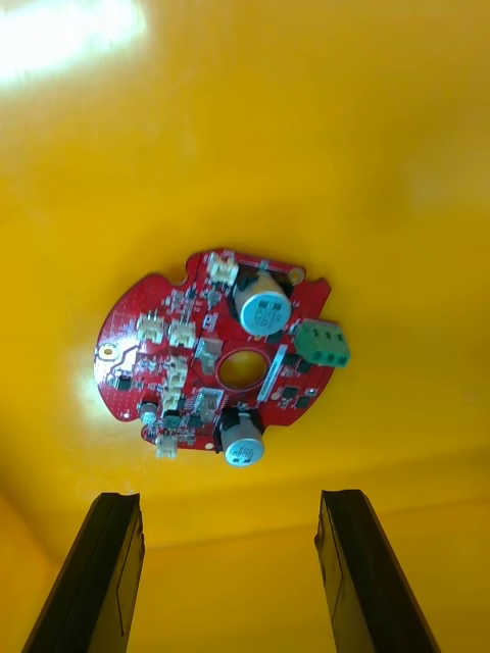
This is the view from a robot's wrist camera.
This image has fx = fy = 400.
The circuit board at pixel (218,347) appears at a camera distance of 143 mm.
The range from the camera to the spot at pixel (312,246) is 138 mm.
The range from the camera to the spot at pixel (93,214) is 131 mm.
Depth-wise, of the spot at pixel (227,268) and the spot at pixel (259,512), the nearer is the spot at pixel (227,268).
